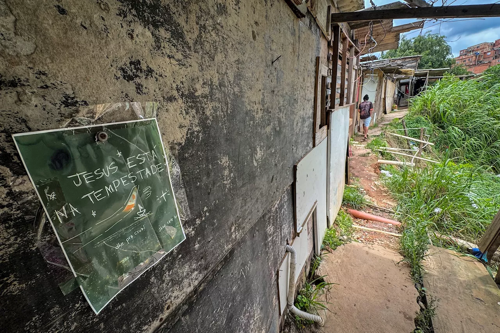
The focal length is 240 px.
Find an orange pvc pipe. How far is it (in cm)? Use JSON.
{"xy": [372, 217], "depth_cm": 333.9}
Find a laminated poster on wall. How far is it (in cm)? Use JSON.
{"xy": [104, 201], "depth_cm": 85.9}
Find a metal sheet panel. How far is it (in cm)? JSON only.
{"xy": [337, 160], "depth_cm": 311.5}
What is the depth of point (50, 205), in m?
0.80
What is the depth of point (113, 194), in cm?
87.0
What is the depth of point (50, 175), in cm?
79.0
